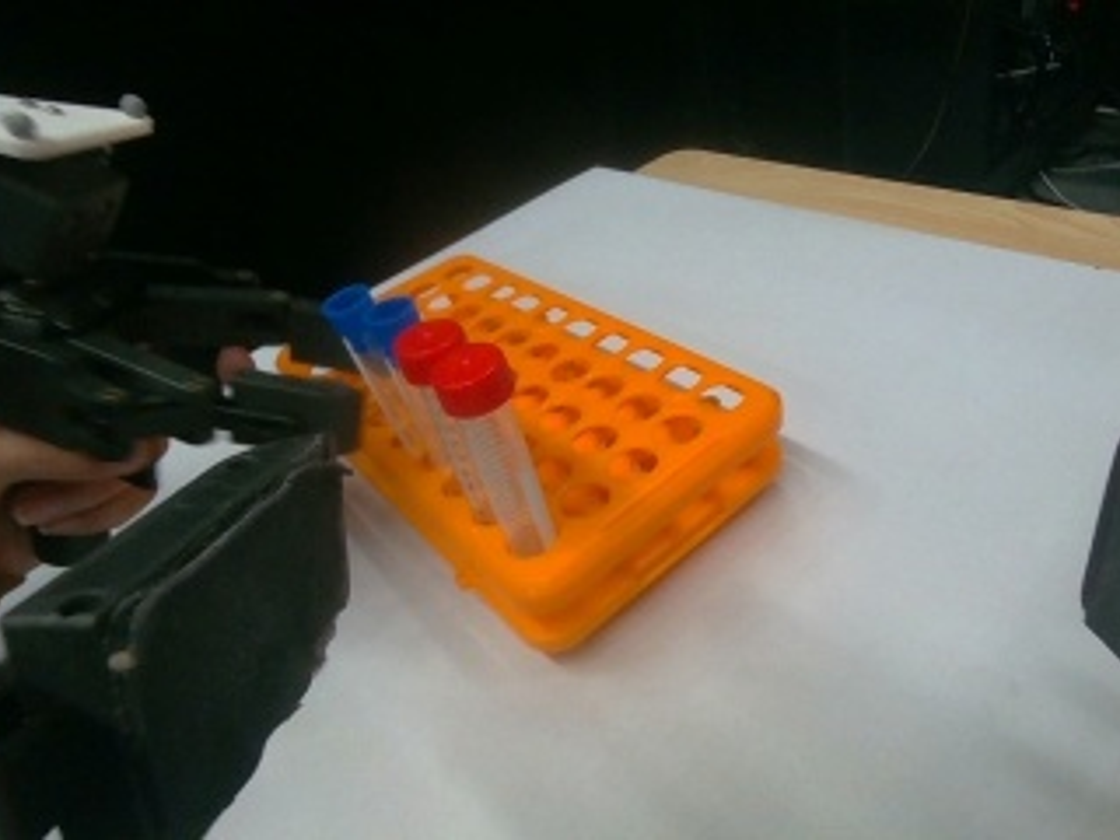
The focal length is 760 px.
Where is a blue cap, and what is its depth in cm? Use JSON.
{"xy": [393, 316], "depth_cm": 22.9}
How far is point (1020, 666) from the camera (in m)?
0.233
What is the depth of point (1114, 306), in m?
0.359
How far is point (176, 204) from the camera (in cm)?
87.6
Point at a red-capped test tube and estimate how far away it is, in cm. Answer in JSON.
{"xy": [474, 376], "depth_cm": 19.6}
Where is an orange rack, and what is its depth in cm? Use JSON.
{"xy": [649, 425], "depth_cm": 28.3}
